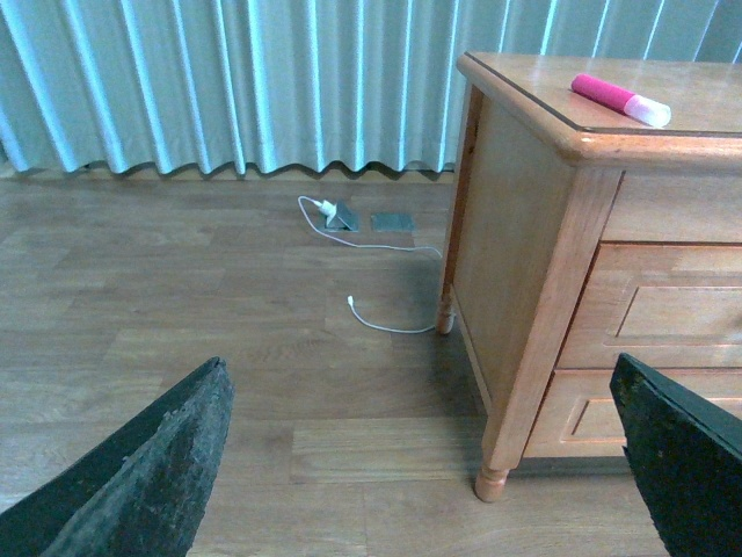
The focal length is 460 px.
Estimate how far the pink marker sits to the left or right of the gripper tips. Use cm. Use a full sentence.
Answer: Centering the tool tip on the pink marker calls for a sideways translation of 20.2 centimetres to the right.
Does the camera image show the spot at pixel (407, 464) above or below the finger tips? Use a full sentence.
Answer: In the camera image, the spot at pixel (407, 464) is below the finger tips.
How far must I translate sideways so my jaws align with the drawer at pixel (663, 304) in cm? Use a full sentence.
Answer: Relative to the jaws, the side-to-side position of the drawer at pixel (663, 304) is 27.0 centimetres to the right.
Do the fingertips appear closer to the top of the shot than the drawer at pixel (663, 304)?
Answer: No.
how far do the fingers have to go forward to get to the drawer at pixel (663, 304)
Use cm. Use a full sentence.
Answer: Looking down the gripper's axis, the fingertips are behind the drawer at pixel (663, 304) by 29.0 centimetres.
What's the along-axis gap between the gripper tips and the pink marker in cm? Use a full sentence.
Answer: Depth-wise, along the approach, the pink marker lies in front of the fingers by 29.0 centimetres.
